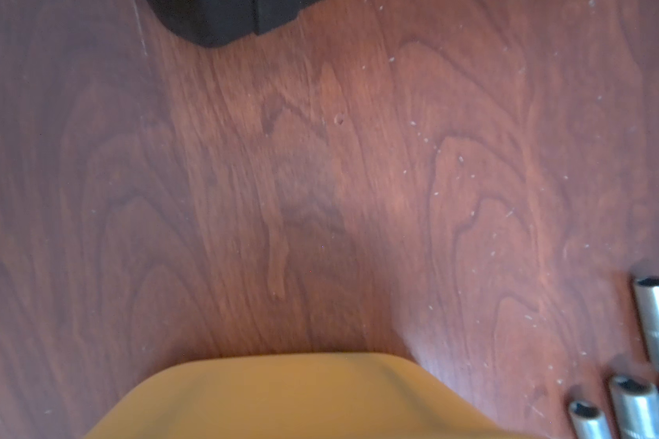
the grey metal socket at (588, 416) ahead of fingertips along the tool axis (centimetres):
1.5
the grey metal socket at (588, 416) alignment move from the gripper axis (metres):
right 0.141; down 0.044
